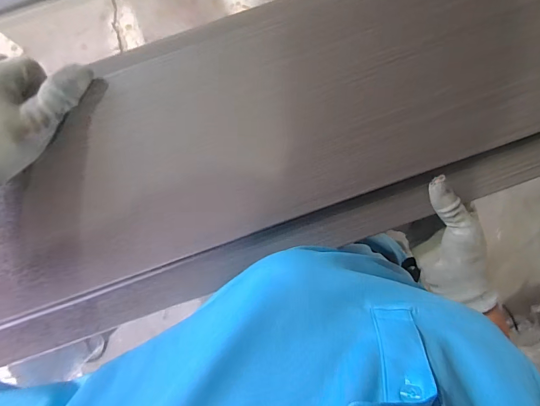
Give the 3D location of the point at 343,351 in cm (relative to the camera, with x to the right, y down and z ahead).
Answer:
(4.6, 9.1, 21.2)

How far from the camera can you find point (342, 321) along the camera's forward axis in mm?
233

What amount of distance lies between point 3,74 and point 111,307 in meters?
0.216

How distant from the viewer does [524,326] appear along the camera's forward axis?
1.179 m

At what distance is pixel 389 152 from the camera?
319mm

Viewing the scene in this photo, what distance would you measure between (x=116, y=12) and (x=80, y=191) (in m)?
1.219

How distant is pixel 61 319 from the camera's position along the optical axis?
0.370 m

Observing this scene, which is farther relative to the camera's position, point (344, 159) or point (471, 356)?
point (344, 159)

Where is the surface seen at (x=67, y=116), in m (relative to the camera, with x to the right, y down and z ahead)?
(-0.171, -0.075, 0.335)

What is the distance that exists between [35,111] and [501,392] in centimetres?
39.9

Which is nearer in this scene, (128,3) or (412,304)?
(412,304)

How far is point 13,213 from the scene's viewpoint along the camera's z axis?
353 mm

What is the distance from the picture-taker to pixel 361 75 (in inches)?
12.46

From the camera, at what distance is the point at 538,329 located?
1126 mm

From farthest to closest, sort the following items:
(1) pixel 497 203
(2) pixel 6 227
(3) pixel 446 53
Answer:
(1) pixel 497 203
(2) pixel 6 227
(3) pixel 446 53

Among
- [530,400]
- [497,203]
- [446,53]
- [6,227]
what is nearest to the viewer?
[530,400]

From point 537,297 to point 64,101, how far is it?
1.563m

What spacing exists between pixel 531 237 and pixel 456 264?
129.0 cm

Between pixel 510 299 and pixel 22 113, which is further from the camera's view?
pixel 510 299

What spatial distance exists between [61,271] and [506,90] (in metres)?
0.440

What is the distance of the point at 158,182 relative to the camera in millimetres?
343

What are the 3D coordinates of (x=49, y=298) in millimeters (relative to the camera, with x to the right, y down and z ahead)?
(-196, 87, 355)

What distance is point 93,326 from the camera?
0.368 m
